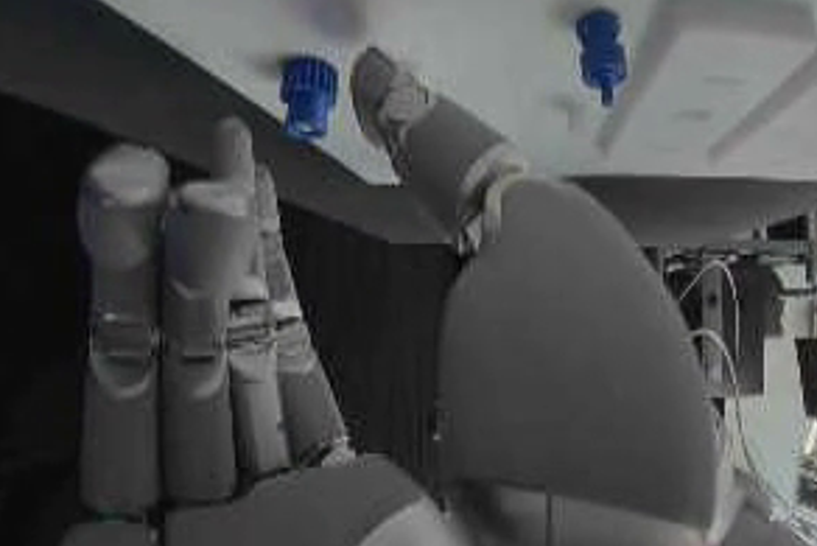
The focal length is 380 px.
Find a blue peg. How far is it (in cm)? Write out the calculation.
Position in the image: (311, 93)
Opposite edges: (281, 98), (337, 98)
Size in pixels = 337 - 281 = 56 px
True size ~ 2.1 cm
Distance from the camera = focal length * true size / size in pixels = 380 * 2.1 / 56 = 14.2 cm
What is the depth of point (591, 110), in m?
0.148
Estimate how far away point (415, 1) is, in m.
0.103
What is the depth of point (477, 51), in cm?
12.3
